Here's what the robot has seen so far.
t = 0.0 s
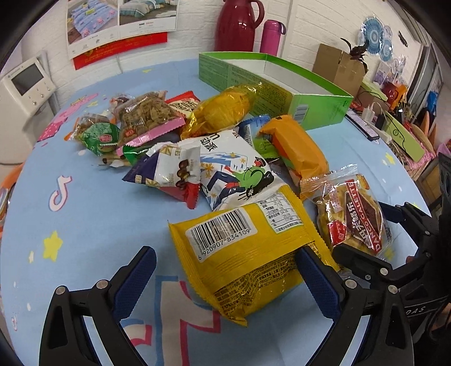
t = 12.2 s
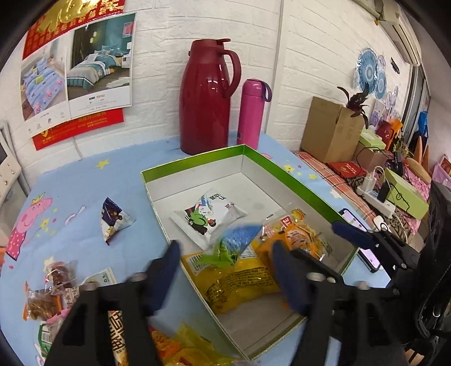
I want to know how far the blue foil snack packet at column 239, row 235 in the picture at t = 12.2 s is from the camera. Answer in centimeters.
19.4
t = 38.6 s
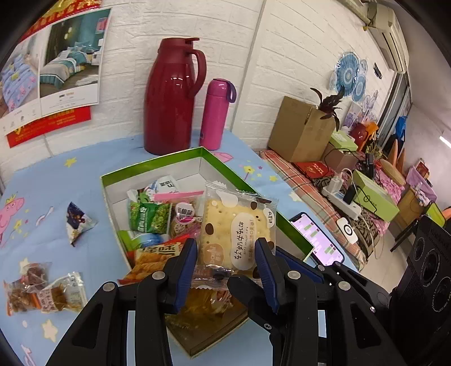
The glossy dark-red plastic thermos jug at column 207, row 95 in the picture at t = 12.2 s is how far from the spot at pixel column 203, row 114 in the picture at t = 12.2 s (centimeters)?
4.8
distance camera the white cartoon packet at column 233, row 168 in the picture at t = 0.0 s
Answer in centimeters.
14.5
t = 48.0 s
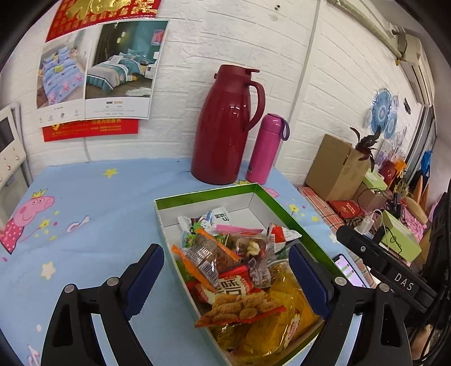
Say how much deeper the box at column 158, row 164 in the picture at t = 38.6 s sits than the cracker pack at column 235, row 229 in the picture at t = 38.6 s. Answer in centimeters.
16.6
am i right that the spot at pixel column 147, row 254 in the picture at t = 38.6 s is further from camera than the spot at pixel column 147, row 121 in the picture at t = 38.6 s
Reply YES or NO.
NO
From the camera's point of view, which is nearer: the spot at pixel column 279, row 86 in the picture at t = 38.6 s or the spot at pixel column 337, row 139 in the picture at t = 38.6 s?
spot at pixel column 279, row 86 in the picture at t = 38.6 s
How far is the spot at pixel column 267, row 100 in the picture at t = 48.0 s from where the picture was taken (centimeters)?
47.4
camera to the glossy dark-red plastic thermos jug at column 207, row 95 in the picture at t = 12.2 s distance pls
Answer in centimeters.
34.6
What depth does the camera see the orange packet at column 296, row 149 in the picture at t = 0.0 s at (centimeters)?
15.3
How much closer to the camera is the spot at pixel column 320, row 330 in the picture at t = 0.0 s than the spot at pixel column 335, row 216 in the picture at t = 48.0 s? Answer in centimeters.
48.0
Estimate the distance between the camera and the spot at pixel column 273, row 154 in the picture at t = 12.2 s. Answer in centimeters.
46.3
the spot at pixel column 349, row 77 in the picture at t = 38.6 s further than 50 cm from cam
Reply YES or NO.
YES
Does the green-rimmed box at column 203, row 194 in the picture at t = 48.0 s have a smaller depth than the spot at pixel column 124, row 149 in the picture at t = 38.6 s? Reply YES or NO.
YES
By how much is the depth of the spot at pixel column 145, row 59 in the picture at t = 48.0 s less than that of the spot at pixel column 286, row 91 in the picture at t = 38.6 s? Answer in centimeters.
30.2
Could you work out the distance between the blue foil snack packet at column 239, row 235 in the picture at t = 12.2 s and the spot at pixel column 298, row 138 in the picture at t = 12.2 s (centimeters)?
65.8
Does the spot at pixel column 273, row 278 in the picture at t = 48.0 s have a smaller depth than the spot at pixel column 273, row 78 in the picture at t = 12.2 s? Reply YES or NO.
YES
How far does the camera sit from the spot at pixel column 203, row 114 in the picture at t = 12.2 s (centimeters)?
37.6
